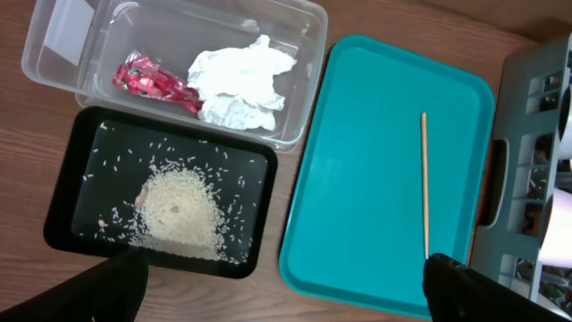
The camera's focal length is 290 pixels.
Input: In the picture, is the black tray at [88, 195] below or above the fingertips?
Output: Above
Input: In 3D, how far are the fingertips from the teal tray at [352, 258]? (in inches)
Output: 15.6 inches
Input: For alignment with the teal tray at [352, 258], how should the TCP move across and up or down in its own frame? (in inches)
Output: Right 4.1 inches, down 10.4 inches
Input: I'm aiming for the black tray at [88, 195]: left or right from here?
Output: Left
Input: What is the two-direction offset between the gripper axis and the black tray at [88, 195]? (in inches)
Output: Left 10.9 inches, down 5.7 inches
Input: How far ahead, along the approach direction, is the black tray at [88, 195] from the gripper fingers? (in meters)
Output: 0.267 meters
